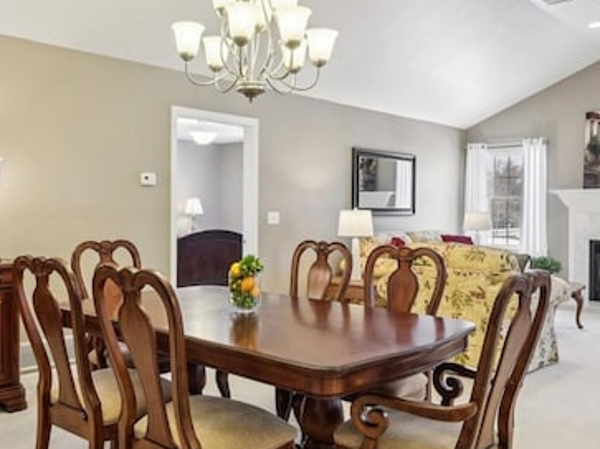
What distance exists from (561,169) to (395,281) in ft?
19.5

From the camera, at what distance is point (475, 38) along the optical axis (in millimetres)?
6239

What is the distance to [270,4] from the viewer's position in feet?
9.85

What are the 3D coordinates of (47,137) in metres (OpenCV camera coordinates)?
(-1.80, -0.62, 4.24)

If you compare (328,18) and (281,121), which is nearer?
(328,18)

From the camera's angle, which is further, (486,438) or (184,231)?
(184,231)

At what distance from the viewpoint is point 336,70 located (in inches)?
239

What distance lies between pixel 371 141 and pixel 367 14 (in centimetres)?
236

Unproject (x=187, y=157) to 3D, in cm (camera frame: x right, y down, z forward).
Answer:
(-190, -113, 1022)

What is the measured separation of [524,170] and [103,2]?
620 centimetres

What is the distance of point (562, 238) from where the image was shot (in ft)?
27.2

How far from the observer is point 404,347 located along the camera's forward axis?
7.07 ft

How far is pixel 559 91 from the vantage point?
27.0 ft

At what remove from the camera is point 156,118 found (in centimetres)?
498

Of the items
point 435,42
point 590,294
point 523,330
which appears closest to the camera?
point 523,330

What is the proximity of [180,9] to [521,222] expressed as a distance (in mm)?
5897

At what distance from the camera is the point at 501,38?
21.0 ft

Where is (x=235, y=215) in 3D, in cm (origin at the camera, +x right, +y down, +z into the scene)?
(-114, -16, 1070)

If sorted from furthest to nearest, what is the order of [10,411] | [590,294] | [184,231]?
[184,231], [590,294], [10,411]

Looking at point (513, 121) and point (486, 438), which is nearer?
point (486, 438)

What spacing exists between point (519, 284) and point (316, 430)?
877 millimetres

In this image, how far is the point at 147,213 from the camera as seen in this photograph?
493cm

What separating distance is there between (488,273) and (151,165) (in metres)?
2.70
